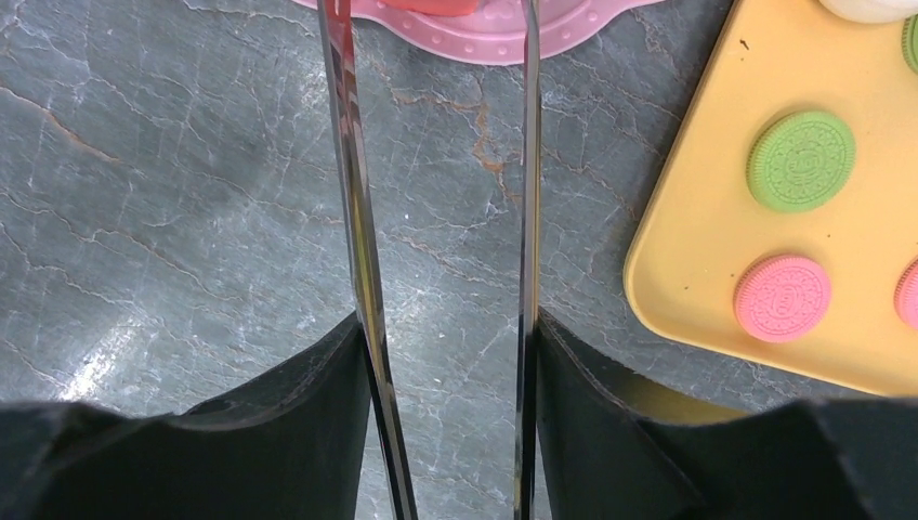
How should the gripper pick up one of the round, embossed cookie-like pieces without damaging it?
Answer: Grip gently by its edges
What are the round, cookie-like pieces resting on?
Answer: A yellow-orange tray
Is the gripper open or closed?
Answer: Open
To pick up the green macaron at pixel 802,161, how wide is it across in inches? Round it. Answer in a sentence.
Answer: The real width of the green macaron at pixel 802,161 is roughly 2 in.
